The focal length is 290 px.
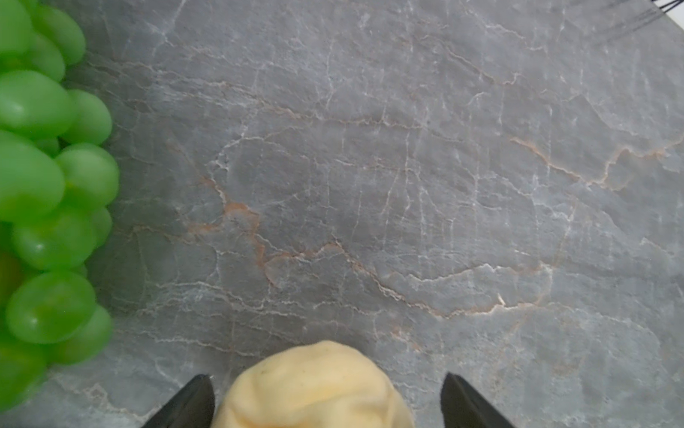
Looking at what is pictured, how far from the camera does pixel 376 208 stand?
0.15 meters

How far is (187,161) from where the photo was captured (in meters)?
0.12

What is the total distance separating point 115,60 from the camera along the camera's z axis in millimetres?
121

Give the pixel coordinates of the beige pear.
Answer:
(311, 411)

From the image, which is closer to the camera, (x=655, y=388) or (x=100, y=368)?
(x=100, y=368)

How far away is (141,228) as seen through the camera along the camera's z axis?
0.12 m

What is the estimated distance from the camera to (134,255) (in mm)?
113

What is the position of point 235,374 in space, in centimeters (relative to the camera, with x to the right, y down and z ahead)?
(-4.6, 6.5, 11.9)

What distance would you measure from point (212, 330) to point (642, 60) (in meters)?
0.35

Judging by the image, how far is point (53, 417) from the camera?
0.323ft

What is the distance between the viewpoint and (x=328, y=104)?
0.491ft

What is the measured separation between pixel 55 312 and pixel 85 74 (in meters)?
0.10

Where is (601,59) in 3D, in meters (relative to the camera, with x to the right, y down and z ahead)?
(0.187, -0.104, 0.221)

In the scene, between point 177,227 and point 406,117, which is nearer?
point 177,227

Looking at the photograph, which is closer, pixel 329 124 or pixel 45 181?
pixel 45 181

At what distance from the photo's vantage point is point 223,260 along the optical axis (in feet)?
0.41

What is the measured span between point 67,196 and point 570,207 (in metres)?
0.25

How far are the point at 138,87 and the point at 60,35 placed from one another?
0.088ft
